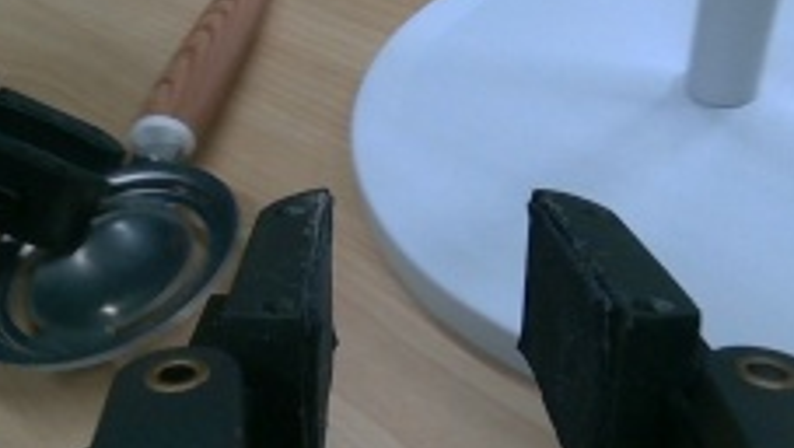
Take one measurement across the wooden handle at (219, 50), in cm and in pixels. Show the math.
Real size ≈ 1.9 cm
Opposite edges: (191, 36), (242, 61)
Size in pixels = sqrt((242 - 191)^2 + (61 - 36)^2) = 57 px
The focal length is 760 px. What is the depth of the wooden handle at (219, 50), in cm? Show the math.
Distance from the camera = focal length * real size / size in pixels = 760 * 1.9 / 57 = 25.3 cm
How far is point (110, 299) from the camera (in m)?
0.19
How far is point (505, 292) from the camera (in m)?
0.17
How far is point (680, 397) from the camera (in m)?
0.08
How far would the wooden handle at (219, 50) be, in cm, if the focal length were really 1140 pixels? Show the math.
Distance from the camera = focal length * real size / size in pixels = 1140 * 1.9 / 57 = 38.0 cm
